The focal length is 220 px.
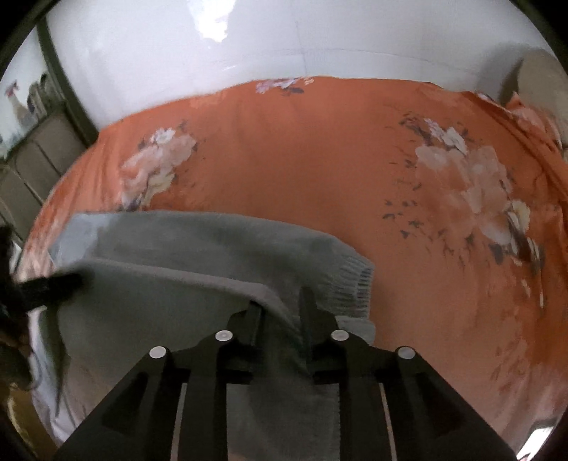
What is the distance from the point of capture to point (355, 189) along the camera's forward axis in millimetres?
214

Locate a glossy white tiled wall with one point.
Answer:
[248,42]

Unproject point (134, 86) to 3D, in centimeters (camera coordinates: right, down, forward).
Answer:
(-48.6, -49.3, 45.1)

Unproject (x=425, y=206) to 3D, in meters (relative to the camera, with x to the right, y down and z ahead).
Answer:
(0.141, -0.032, 0.186)

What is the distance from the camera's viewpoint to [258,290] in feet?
0.36

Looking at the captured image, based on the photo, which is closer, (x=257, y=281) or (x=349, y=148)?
(x=257, y=281)

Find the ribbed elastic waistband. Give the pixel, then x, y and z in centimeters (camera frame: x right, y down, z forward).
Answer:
(355, 279), at (4.7, 2.8, 14.0)

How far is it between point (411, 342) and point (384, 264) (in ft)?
0.22

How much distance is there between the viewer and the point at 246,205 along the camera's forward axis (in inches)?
9.46

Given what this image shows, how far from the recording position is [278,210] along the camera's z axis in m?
0.22

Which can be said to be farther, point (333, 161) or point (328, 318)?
point (333, 161)

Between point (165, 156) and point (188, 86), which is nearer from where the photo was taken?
point (165, 156)

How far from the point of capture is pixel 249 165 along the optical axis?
0.28m

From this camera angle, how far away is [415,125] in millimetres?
249

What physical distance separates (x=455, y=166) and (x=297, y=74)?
45.5 cm

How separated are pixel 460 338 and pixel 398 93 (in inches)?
15.25

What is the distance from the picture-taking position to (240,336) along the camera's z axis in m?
0.08

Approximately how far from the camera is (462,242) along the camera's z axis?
158 millimetres

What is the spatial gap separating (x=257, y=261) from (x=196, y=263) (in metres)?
0.07
